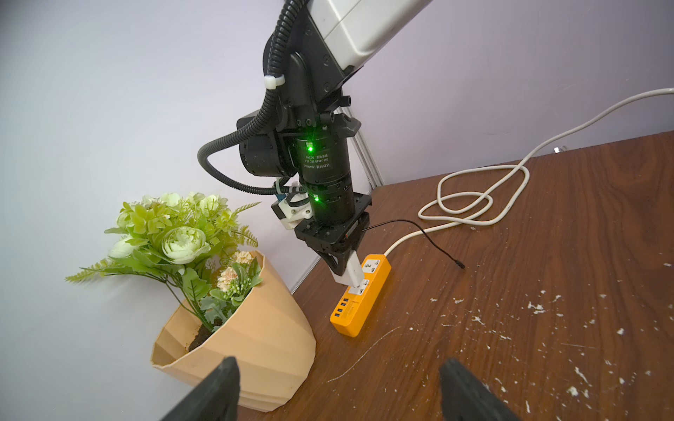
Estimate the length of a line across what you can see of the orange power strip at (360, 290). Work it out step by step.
Physical span ≈ 15.4 cm
Endpoints: (340, 332), (379, 254)
Span in pixels = sqrt((379 - 340)^2 + (332 - 254)^2) = 87 px
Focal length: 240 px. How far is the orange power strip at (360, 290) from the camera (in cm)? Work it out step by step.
Distance from the camera = focal length * physical span / span in pixels = 240 * 15.4 / 87 = 42.5 cm
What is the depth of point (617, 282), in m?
0.27
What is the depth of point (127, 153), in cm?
41.0
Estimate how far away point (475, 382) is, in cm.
7.9
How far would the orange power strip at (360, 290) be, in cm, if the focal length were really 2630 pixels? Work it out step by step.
Distance from the camera = focal length * physical span / span in pixels = 2630 * 15.4 / 87 = 465.5 cm
